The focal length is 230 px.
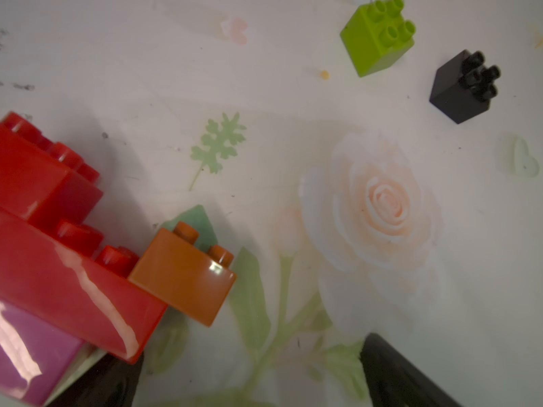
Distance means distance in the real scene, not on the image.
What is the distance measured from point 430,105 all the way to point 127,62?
0.204 meters

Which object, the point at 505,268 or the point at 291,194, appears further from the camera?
the point at 505,268

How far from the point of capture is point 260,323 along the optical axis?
11.2 centimetres

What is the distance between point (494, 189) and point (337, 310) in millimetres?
165

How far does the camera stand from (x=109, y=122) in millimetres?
102

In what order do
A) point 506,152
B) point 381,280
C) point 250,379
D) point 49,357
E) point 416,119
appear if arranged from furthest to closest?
point 506,152 → point 416,119 → point 381,280 → point 250,379 → point 49,357

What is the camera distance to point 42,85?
9.5 centimetres

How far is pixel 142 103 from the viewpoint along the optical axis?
10.9 centimetres

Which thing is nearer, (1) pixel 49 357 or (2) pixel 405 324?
(1) pixel 49 357

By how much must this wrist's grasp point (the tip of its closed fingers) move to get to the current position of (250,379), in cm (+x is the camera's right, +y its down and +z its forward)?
(-0.2, 2.4, 1.3)

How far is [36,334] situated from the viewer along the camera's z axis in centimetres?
6.0

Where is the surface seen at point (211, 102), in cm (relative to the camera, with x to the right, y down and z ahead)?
(-3.3, -5.0, 12.2)

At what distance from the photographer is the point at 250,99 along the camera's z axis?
5.16 inches

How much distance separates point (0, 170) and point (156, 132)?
0.189 feet

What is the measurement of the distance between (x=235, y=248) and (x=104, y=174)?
0.068 meters

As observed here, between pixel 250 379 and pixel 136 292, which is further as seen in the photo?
pixel 250 379

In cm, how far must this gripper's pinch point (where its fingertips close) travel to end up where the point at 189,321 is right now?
3.1

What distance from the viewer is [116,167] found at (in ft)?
0.327

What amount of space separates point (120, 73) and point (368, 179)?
0.149 m

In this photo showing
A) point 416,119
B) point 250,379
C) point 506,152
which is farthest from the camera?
point 506,152

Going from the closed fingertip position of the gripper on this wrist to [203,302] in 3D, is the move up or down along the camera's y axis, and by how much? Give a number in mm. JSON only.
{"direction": "up", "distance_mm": 20}

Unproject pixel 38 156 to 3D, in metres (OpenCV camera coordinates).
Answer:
(-0.077, -0.015, 0.069)

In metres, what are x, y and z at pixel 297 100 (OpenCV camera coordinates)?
(0.015, -0.058, 0.143)

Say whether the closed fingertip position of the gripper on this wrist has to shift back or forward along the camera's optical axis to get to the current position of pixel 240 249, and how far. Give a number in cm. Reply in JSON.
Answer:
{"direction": "forward", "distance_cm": 2.1}

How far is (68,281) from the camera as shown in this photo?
0.210 feet

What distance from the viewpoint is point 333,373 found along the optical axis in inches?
4.76

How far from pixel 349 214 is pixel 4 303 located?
0.150 meters
